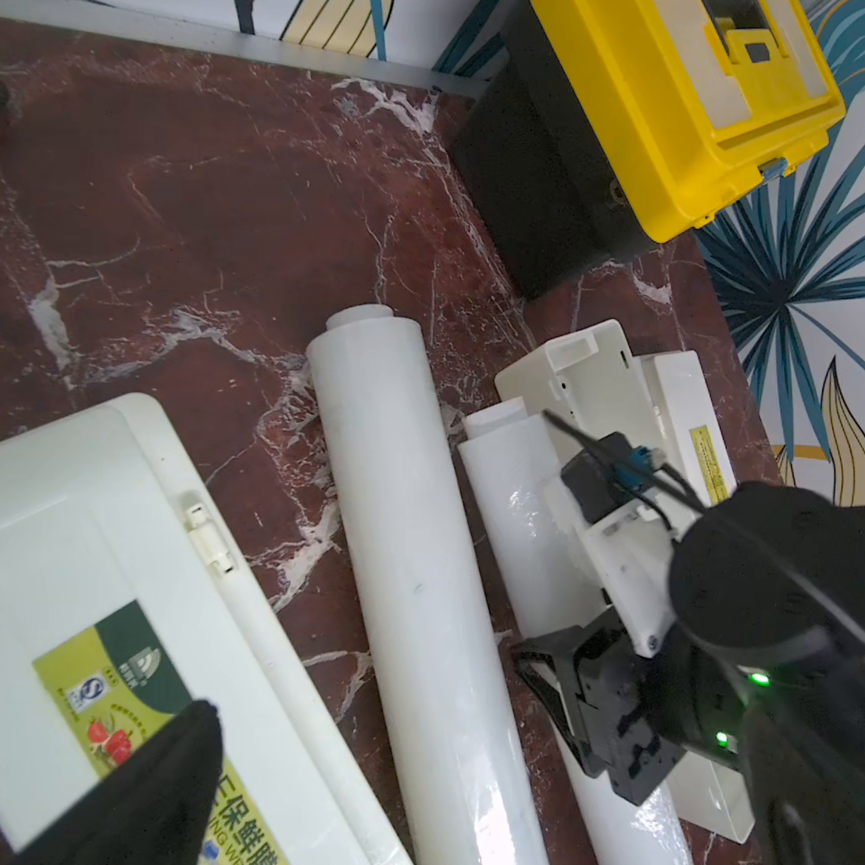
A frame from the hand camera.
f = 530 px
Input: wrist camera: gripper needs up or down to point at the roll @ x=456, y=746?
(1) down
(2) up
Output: (1)
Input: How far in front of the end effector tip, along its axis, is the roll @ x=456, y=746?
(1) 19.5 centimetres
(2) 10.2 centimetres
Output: (2)
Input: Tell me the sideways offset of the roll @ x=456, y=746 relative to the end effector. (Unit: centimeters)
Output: Left: 1.0 centimetres
